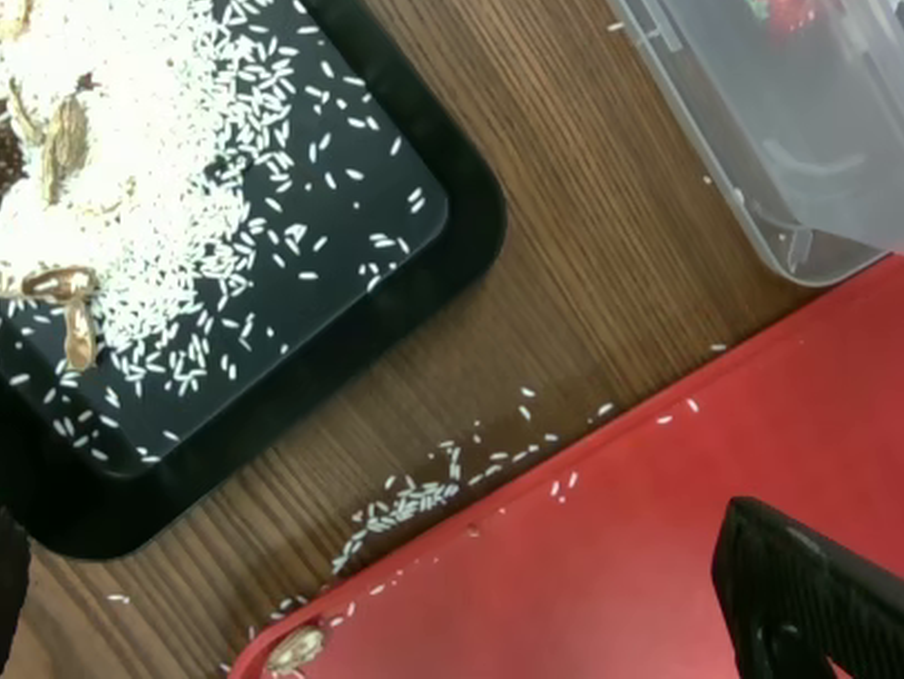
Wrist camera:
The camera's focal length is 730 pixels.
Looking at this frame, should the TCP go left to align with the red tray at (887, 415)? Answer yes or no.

No

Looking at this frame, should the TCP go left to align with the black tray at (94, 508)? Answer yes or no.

Yes

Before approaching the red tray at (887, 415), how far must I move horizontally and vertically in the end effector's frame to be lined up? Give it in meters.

0.214 meters right, 0.108 meters down

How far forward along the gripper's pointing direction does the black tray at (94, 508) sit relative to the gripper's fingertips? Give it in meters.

About 0.124 meters

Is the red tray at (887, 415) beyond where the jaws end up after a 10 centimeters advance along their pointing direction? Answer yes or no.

Yes

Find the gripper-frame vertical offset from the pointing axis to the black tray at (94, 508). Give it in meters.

0.114 meters down

